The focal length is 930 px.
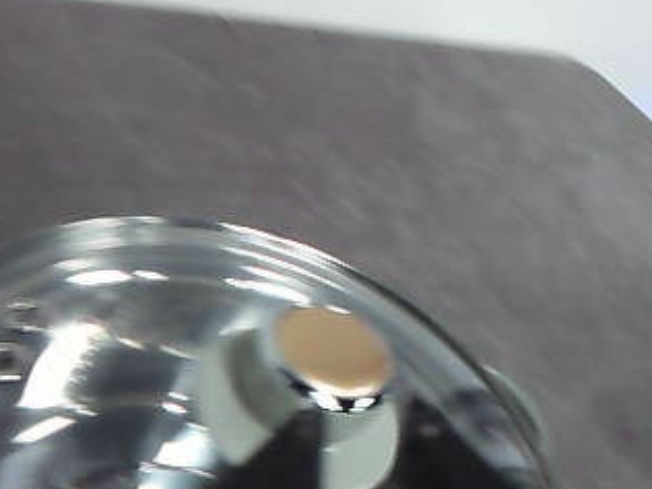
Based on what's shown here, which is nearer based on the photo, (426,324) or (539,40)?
(426,324)

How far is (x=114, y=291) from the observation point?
1.227 feet

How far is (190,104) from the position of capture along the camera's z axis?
2.358 ft

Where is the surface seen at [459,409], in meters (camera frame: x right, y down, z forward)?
(0.055, 0.069, 0.388)

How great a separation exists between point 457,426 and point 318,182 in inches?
13.96

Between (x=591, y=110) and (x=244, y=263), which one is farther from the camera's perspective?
(x=591, y=110)

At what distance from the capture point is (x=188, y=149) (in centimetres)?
67.3

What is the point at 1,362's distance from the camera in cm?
33.7

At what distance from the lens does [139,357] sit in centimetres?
38.0

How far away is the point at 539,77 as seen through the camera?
3.441 ft

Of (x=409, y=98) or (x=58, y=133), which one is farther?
(x=409, y=98)

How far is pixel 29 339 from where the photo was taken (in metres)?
0.347

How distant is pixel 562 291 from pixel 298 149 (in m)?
0.235

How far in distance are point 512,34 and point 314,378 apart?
2.834 feet

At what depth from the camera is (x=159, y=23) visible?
0.797m

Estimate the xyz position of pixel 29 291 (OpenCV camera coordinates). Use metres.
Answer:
(-0.107, 0.017, 0.346)

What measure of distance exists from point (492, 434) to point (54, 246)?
0.188 metres

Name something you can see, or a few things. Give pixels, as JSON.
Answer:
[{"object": "lid", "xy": [106, 388]}]
